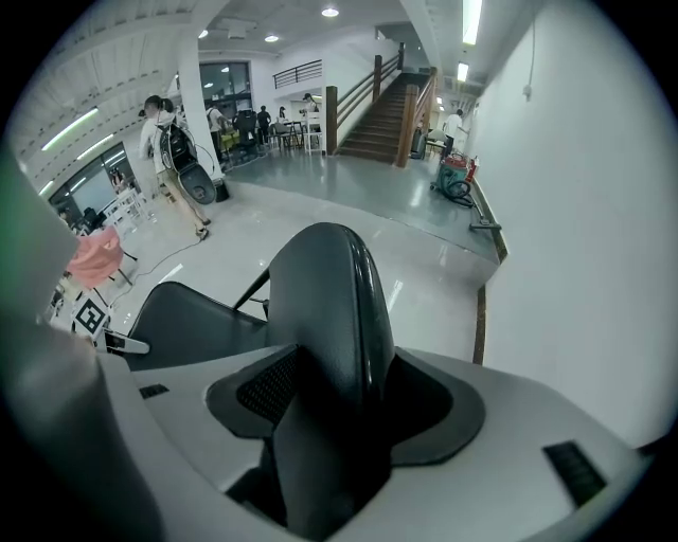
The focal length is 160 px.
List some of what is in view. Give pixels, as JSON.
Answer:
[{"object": "tall white wall", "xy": [572, 232]}]

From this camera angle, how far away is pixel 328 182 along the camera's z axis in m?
1.625

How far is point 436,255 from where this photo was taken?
106.1 cm

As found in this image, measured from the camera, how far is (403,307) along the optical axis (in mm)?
954

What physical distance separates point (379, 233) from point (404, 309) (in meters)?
0.604

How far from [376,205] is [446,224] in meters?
0.581

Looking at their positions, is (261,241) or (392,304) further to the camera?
(261,241)

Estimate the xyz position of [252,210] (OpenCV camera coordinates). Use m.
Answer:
(-1.135, -0.732, 1.812)

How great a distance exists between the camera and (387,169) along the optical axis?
2100mm

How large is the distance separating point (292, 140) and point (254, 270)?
4.323m

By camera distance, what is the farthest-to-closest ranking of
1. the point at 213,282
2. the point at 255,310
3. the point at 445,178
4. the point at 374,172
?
the point at 374,172
the point at 445,178
the point at 213,282
the point at 255,310

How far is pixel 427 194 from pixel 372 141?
1989 mm

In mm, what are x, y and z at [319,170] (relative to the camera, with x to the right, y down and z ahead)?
(-309, -1307, 1956)

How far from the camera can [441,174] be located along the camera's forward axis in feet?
4.868

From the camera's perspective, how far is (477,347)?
70.6cm

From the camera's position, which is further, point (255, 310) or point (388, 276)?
point (388, 276)

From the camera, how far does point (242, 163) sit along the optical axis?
9.053 feet

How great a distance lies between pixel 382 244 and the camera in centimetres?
126.5
